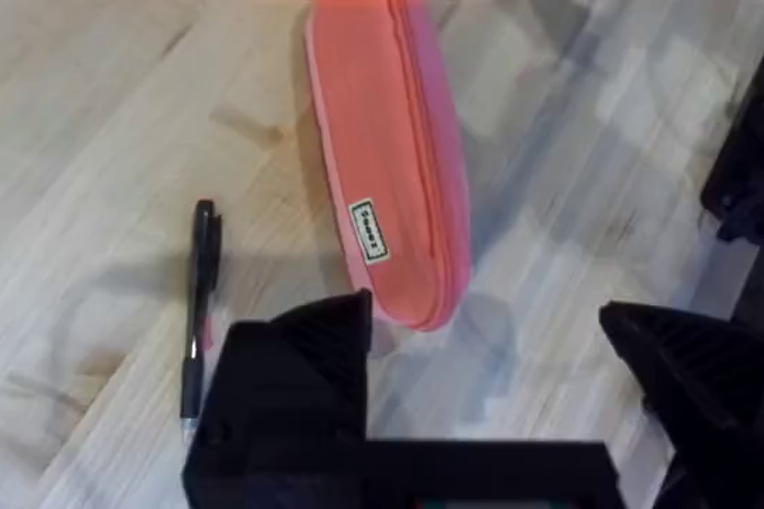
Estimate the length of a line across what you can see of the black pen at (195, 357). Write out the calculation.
Physical span ≈ 14.1 cm
Edge pixels: (188, 443), (210, 201)
Span in the image = √((210 − 188)² + (443 − 201)²) = 243 px
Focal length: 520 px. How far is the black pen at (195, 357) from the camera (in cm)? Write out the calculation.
Distance = focal length × physical span ÷ span in the image = 520 × 14.1 ÷ 243 = 30.2 cm
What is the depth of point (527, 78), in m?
0.375
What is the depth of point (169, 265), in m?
0.303
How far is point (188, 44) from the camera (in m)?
0.319
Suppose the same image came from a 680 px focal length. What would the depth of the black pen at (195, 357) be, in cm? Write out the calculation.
Distance = focal length × physical span ÷ span in the image = 680 × 14.1 ÷ 243 = 39.5 cm
